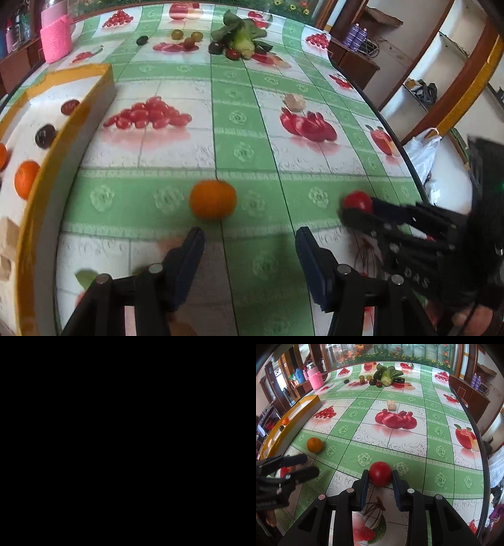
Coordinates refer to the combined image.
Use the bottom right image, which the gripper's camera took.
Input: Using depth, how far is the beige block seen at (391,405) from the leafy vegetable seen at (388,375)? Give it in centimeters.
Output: 17.9
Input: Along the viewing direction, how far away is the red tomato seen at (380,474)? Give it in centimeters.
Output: 10.5
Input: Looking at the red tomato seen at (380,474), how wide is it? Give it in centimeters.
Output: 2.7
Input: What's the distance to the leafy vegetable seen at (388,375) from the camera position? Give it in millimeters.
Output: 265
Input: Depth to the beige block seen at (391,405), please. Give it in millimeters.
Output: 188
